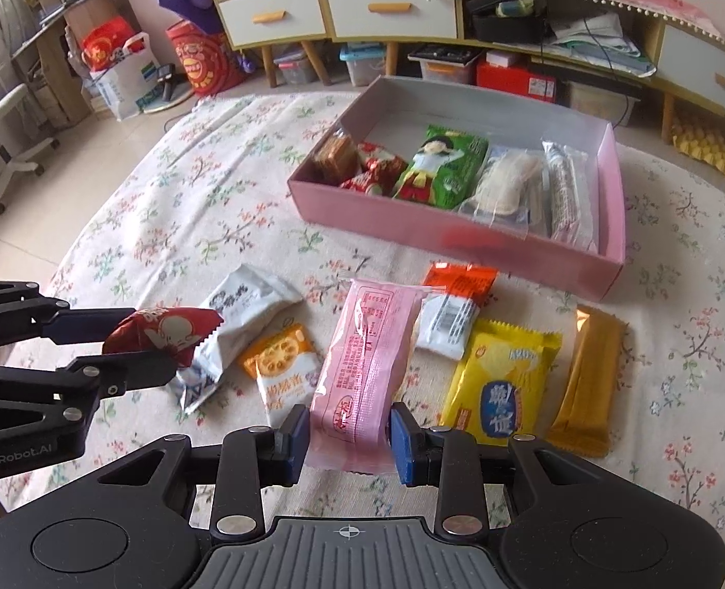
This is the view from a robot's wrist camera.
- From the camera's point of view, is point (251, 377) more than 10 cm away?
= Yes.
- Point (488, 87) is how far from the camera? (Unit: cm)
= 93.5
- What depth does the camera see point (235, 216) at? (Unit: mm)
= 340
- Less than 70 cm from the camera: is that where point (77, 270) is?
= Yes.
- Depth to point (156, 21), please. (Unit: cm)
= 126.3
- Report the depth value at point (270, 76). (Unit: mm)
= 1195
